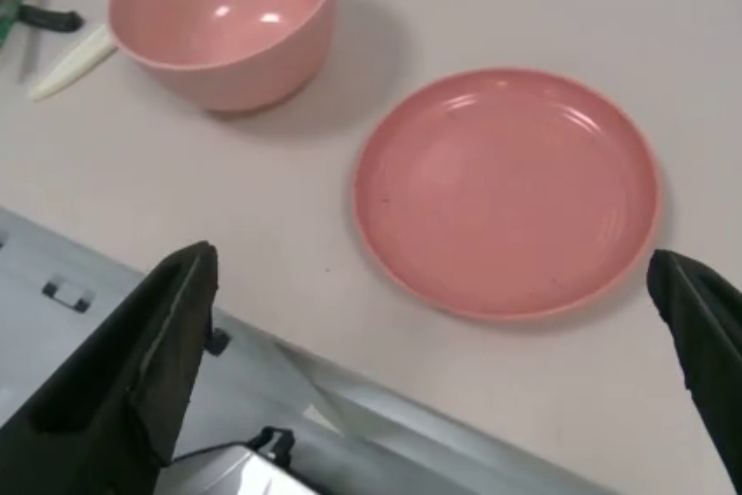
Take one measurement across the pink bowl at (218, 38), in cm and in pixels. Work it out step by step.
True span ≈ 13.4 cm
Edges: (115, 38), (330, 38)
Apparent span = 330 − 115 = 215 px
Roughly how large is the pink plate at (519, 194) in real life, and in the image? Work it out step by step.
True span ≈ 17.9 cm
Edges: (354, 194), (659, 194)
Apparent span = 659 − 354 = 305 px
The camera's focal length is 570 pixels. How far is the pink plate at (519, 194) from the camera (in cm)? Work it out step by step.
Depth = focal length × true span ÷ apparent span = 570 × 17.9 ÷ 305 = 33.5 cm
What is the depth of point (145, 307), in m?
0.101
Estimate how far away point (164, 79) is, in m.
0.346
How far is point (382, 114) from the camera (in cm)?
39.7
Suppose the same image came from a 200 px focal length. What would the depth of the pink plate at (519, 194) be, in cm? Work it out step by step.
Depth = focal length × true span ÷ apparent span = 200 × 17.9 ÷ 305 = 11.7 cm
